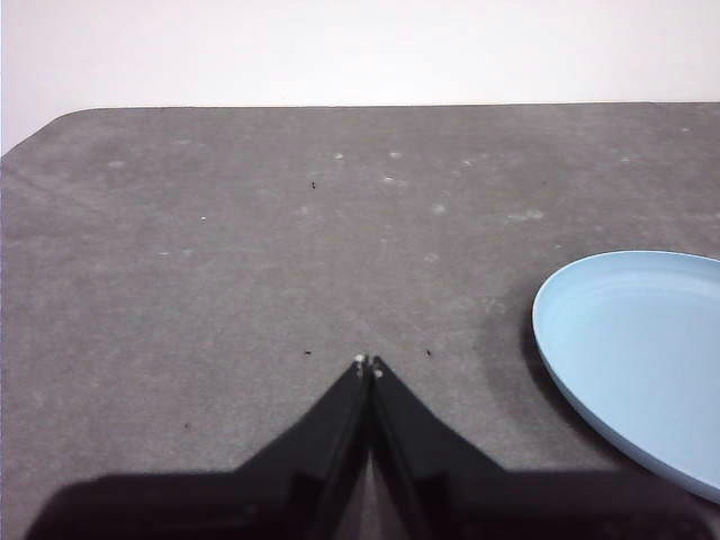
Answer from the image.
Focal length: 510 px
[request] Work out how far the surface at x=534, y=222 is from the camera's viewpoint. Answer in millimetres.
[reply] Roughly 451 mm.
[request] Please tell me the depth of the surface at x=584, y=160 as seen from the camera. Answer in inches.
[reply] Roughly 22.5 in.
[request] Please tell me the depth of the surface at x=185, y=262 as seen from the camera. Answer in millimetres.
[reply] The surface at x=185, y=262 sits about 384 mm away.
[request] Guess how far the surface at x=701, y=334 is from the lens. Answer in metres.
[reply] 0.316 m or so.
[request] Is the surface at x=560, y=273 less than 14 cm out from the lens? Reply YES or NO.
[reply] NO
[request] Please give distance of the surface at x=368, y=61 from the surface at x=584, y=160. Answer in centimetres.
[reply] Around 32.1 cm, point to point.
